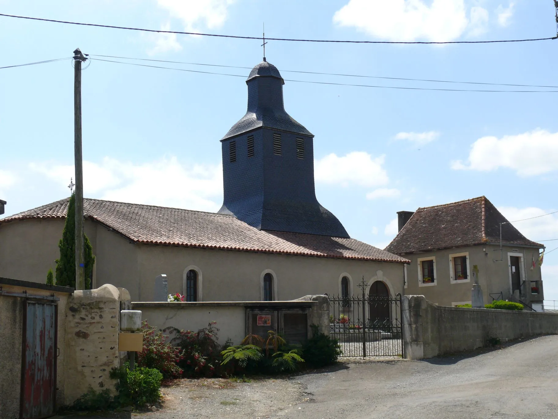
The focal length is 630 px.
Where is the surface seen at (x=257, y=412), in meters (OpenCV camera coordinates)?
(-0.43, 4.02, 12.55)

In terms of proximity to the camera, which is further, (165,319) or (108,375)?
(165,319)

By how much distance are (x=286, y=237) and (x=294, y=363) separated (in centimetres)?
1434

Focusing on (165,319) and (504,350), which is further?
(504,350)

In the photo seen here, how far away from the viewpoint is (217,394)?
46.1ft

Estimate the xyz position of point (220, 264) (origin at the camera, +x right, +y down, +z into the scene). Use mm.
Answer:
(-2393, 2243, 25688)

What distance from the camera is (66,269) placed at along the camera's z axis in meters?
19.8

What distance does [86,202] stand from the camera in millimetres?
26797

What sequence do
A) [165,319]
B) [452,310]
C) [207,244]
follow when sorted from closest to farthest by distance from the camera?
[165,319]
[452,310]
[207,244]

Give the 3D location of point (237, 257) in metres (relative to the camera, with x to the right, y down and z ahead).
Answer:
(-1.74, 2.00, 26.28)

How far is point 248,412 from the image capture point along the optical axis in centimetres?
1253

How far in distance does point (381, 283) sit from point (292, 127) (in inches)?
399

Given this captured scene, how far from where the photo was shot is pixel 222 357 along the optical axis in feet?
55.4

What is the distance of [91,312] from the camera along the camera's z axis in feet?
41.1

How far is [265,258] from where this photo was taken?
1072 inches

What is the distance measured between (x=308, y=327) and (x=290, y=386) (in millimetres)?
3304

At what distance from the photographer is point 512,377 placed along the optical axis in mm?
15547

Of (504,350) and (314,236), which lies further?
(314,236)

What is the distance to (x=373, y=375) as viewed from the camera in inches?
655

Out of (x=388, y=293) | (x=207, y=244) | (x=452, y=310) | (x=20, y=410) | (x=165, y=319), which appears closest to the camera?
(x=20, y=410)

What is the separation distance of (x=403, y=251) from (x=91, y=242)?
66.5 feet

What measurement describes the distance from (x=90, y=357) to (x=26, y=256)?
12.7 meters

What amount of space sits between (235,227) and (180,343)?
13823 mm
